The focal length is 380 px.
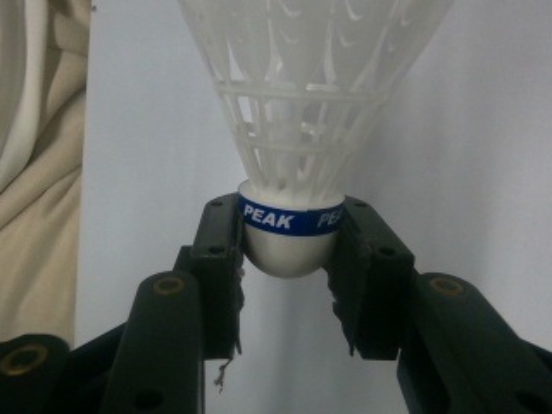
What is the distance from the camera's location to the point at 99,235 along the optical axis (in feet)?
0.539

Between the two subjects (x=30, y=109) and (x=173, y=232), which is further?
(x=30, y=109)

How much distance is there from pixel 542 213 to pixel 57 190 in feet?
0.835

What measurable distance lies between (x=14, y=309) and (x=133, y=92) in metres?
0.150

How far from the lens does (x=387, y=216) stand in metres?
0.176

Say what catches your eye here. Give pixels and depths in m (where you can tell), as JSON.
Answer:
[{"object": "white plastic shuttlecock", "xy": [297, 130]}, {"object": "white sheet", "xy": [504, 130], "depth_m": 0.179}]

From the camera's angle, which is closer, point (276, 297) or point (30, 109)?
point (276, 297)

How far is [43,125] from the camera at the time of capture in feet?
0.675

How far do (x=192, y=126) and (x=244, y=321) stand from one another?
0.302ft

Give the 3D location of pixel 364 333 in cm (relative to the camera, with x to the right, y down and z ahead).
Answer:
(1.7, 2.5, 7.5)

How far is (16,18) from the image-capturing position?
0.185 meters

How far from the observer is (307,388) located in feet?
0.580

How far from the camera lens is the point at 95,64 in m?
0.161

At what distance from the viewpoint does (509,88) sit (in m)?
0.179

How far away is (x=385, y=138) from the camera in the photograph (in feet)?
0.571

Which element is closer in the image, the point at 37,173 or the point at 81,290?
the point at 81,290

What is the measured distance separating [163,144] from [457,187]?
0.447 ft

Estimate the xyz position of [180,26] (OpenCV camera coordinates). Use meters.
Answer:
(-0.043, -0.080, 0.163)
